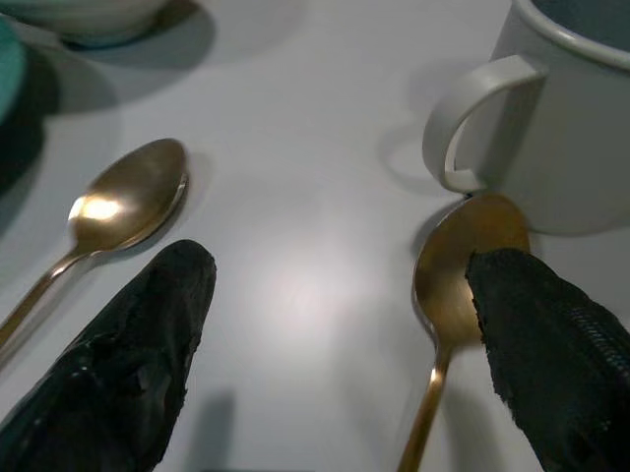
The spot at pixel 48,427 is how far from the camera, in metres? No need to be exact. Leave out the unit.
0.05
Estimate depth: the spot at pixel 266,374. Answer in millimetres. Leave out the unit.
142
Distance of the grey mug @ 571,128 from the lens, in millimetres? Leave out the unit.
125
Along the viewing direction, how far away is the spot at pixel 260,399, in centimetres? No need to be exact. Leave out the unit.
14
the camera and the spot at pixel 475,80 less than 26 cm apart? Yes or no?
yes
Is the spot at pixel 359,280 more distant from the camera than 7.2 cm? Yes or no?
yes
